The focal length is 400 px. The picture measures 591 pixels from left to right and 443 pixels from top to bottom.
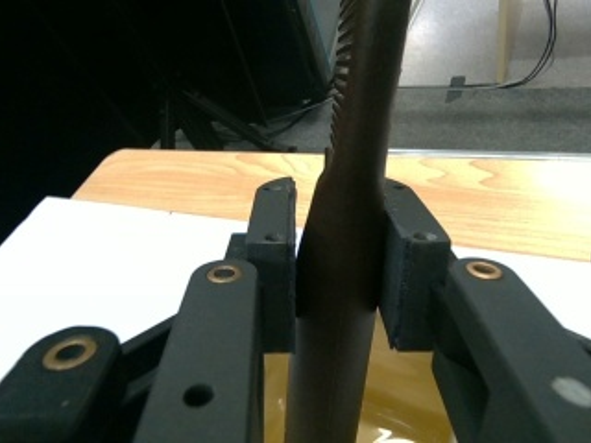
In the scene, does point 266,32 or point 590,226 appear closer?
point 590,226

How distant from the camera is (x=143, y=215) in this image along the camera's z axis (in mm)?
389

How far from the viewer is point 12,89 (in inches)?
38.62

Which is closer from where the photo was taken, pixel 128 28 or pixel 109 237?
pixel 109 237

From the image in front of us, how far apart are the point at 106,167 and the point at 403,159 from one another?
36.8 cm

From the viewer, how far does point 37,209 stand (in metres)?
0.454

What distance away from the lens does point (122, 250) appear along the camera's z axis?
14.35 inches

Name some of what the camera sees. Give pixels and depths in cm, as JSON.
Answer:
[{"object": "knife", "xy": [355, 185], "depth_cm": 8.6}]

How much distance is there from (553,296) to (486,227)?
0.241ft

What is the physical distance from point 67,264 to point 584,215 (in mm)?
423

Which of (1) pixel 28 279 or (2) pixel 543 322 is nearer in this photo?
(2) pixel 543 322

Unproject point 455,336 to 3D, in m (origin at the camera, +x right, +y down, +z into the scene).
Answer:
(0.029, 0.021, 0.072)

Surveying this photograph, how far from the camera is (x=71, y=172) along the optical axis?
1.139 m

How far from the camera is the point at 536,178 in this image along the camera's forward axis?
29.3 centimetres

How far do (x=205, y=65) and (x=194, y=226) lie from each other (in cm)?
109.2

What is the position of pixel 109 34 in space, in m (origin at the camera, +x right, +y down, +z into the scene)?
(-0.542, -0.548, 1.174)

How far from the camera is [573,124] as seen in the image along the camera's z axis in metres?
1.153

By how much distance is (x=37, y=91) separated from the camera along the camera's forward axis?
104.1 cm
